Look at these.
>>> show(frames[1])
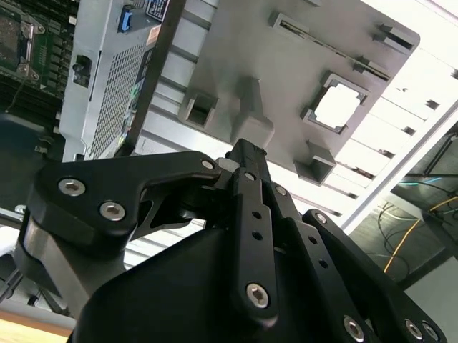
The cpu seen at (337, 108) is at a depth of 337 mm.
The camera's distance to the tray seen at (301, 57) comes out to 323 mm.
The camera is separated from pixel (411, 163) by 394 mm.
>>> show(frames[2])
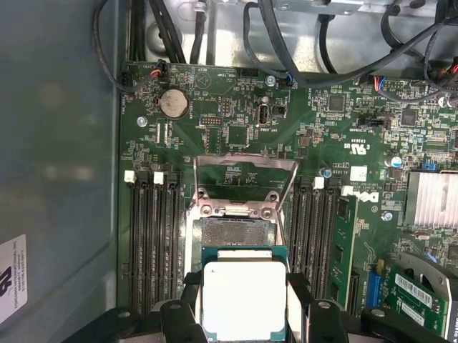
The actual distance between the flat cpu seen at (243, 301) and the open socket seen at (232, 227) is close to 81 mm.
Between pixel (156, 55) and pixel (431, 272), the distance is 248 mm.
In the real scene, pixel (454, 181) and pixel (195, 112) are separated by 208 mm, point to point.
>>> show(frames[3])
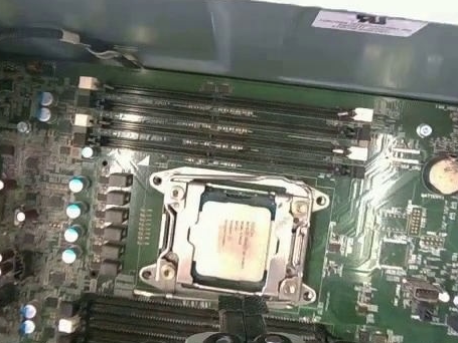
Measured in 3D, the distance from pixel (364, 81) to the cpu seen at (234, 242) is 110 mm.
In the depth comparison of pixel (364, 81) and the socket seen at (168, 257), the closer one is pixel (364, 81).
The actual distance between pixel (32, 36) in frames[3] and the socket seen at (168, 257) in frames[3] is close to 136 mm.
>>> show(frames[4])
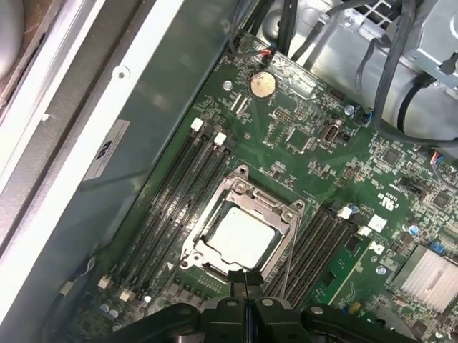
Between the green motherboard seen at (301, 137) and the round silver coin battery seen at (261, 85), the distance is 53 mm.
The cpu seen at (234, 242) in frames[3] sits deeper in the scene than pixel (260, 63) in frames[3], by 40 mm.
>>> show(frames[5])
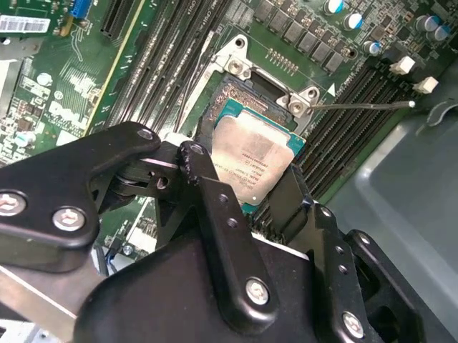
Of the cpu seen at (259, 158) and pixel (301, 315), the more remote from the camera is the cpu seen at (259, 158).
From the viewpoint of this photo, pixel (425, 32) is 170 mm away.
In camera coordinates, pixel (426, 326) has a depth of 83 mm.
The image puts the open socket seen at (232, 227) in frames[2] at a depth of 220 mm.
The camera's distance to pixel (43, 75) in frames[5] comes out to 177 mm.
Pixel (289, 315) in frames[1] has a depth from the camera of 70 mm.
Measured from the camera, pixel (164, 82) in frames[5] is 179 mm away.
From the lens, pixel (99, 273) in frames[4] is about 245 mm away.
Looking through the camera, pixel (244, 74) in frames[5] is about 177 mm away.
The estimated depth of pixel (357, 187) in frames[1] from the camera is 421 mm.
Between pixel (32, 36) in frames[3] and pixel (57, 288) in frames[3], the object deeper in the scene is pixel (57, 288) in frames[3].
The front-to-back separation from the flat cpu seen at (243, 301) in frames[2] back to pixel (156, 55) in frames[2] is 84 mm.
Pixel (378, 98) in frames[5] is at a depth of 183 mm.
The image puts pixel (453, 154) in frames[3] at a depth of 229 mm.
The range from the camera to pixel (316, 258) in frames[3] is 235 mm.
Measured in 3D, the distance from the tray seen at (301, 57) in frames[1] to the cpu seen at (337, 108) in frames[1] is 74 mm.
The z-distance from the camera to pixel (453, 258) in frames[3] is 234 mm.
